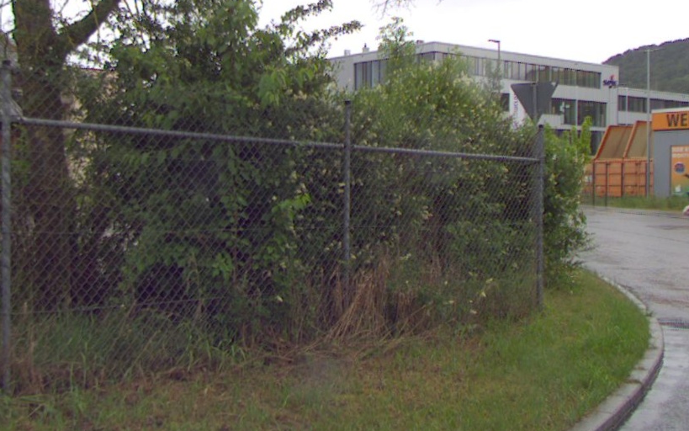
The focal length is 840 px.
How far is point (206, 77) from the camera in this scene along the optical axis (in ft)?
22.0

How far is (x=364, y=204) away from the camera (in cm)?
800

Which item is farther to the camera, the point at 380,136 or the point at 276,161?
the point at 380,136

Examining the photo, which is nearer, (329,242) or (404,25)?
(329,242)

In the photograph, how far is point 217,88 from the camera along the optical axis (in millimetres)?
6059

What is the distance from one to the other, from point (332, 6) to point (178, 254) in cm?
246

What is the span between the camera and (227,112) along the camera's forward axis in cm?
631

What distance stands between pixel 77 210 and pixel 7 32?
1697 millimetres

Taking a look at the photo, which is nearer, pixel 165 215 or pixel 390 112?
pixel 165 215

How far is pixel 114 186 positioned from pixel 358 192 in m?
2.20

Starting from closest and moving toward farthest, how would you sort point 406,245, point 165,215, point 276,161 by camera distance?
point 165,215, point 276,161, point 406,245

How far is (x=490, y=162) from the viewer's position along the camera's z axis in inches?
385

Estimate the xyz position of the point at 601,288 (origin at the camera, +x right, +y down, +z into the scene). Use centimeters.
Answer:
(350, 95, 1199)

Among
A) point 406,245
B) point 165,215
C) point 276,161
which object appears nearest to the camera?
point 165,215

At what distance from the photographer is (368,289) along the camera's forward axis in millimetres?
7152

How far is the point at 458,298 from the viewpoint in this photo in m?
8.48

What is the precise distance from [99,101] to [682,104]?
41.5m

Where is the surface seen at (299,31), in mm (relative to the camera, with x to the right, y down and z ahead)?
(-348, -1315, 6168)

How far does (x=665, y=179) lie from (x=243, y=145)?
41.6 metres

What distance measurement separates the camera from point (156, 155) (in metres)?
6.89

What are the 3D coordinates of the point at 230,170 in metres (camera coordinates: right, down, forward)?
(-0.90, -0.34, 6.43)

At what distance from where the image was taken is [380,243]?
788 centimetres

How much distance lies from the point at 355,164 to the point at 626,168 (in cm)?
5146
